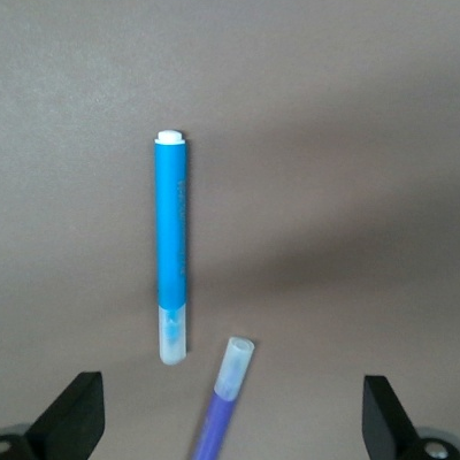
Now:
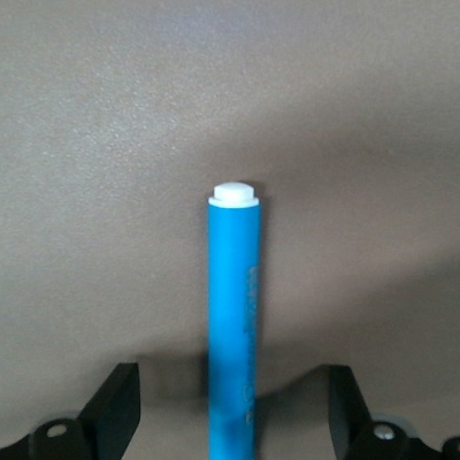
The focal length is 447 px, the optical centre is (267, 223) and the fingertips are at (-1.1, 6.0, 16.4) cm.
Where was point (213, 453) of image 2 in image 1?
[160, 294]
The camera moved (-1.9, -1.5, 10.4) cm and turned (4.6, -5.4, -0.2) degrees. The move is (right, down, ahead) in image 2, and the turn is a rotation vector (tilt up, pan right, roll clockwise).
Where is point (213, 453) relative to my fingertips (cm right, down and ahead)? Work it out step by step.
In image 1: (160, 294)
Lens distortion: small
With the camera's turn undone = (160, 294) rotated by (-4.6, 5.4, 0.2) degrees = (202, 329)
Parallax in y = 329 − 453 = -124 px
Pixels from centre = 329 − 223 = 106 px
Depth = (focal length × move down − pixels from centre × move ahead) ÷ parallax = (447 × (-1.5) − 106 × 10.4) ÷ (-124) = (-670.5 − 1102.4) ÷ (-124) = -1772.9 ÷ (-124) = 14.3 cm
Right of the camera = (x − centre x) × depth ÷ focal length = (213 − 267) × 14.3 ÷ 447 = -1.7 cm
Down from the camera = (y − centre y) × depth ÷ focal length = (453 − 223) × 14.3 ÷ 447 = 7.4 cm
From the fingertips = (right, down, depth) − fingertips = (-1.7, 7.4, 14.3) − (-1.1, 6.0, 16.4) = (-0.6, 1.4, -2.1) cm
Is that point where the fingertips would close? maybe
